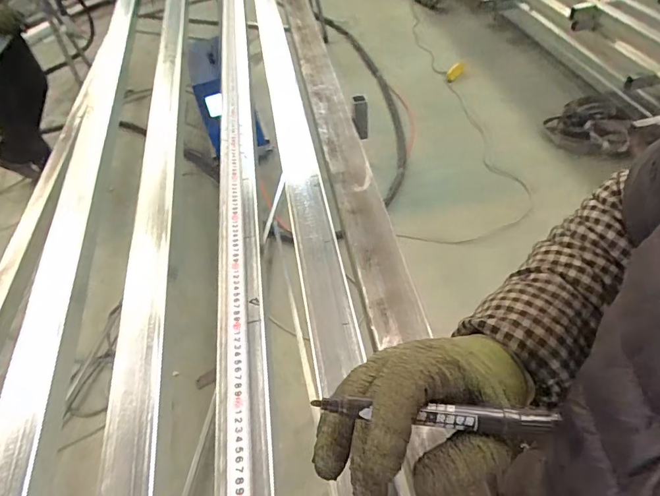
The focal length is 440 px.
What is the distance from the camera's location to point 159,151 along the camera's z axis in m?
0.835

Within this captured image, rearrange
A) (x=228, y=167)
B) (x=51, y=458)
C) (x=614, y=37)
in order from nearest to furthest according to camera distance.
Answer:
(x=228, y=167) < (x=51, y=458) < (x=614, y=37)

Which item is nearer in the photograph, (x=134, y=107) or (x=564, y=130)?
(x=564, y=130)

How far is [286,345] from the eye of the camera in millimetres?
1529

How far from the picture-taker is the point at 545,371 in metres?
0.313

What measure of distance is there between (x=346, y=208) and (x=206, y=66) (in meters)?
1.585

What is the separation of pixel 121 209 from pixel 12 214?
51.6 centimetres

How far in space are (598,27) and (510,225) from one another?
3.182 ft

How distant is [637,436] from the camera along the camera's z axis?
0.215 m

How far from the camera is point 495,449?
25.1 centimetres

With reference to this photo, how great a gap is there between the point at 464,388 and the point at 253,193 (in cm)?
54.1

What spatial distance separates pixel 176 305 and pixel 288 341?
1.404ft

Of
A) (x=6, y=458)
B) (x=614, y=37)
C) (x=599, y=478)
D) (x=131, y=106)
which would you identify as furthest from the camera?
(x=131, y=106)

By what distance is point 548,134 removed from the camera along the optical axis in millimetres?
2008

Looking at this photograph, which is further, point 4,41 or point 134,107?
point 134,107

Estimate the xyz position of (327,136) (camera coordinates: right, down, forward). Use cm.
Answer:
(-0.5, -22.8, 89.5)

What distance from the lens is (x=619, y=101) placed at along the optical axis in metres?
2.100

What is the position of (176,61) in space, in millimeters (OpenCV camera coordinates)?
(-370, -451, 1059)

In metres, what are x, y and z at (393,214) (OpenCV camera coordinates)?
(0.246, -0.129, 1.698)

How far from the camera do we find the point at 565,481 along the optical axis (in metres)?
0.266

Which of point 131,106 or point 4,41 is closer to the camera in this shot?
point 4,41

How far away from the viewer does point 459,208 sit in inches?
68.78

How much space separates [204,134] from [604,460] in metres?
2.254
